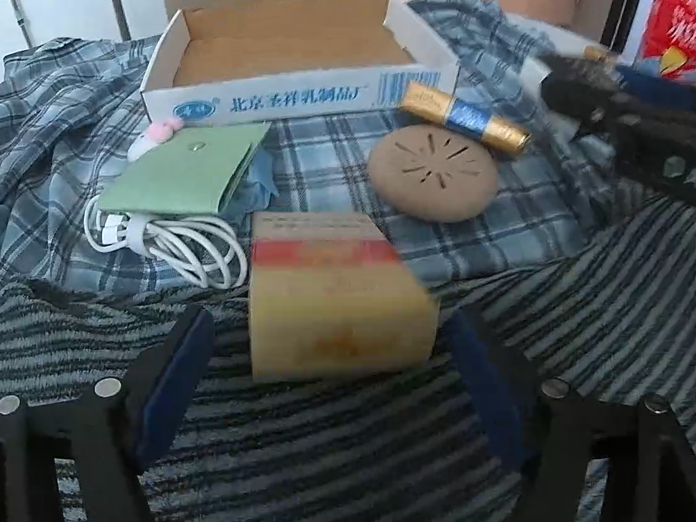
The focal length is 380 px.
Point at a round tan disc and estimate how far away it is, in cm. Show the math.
Position in the image: (430, 172)
Edges: (372, 150), (493, 197)
Span in pixels = √((493 − 372)² + (197 − 150)²) = 130 px
Actual span ≈ 7.9 cm
Depth = focal length × actual span / span in pixels = 380 × 7.9 / 130 = 23.1 cm
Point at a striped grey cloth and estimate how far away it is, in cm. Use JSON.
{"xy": [371, 486], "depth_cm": 10.1}
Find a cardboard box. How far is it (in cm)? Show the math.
Position in the image: (337, 303)
Edges: (249, 295), (429, 295)
Span in pixels = 429 − 249 = 180 px
Actual span ≈ 5.5 cm
Depth = focal length × actual span / span in pixels = 380 × 5.5 / 180 = 11.6 cm
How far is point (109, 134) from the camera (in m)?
0.267
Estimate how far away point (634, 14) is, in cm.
129.7
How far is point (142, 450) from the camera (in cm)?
5.5
